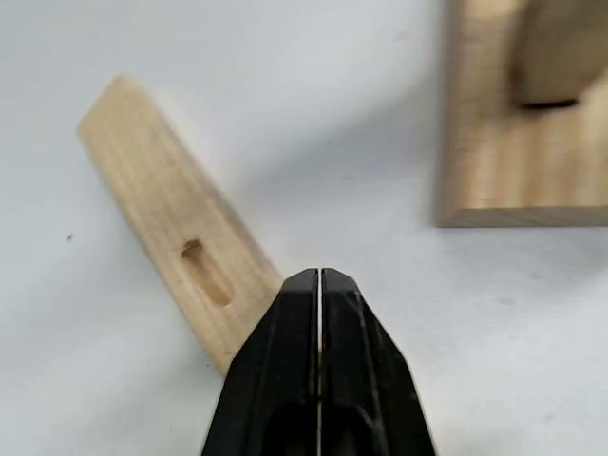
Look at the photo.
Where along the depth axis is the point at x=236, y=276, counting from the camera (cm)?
11.5 centimeters
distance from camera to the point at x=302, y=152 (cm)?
12.8 centimeters
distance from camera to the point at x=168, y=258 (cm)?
12.5 centimeters
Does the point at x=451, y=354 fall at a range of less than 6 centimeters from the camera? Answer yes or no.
no
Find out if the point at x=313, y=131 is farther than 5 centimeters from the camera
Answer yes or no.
yes
